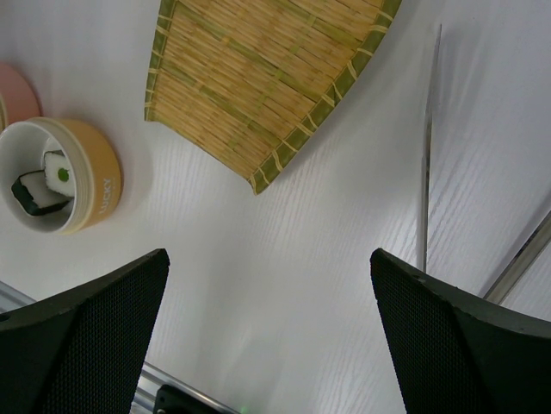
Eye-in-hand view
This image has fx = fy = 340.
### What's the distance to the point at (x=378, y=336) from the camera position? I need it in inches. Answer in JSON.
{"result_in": 11.9}

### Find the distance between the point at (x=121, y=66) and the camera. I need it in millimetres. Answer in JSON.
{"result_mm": 322}

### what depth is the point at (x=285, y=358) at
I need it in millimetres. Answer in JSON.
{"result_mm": 341}

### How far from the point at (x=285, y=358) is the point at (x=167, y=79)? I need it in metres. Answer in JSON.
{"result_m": 0.284}

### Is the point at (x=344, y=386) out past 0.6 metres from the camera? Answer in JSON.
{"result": false}

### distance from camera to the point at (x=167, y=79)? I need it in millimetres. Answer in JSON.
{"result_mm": 280}

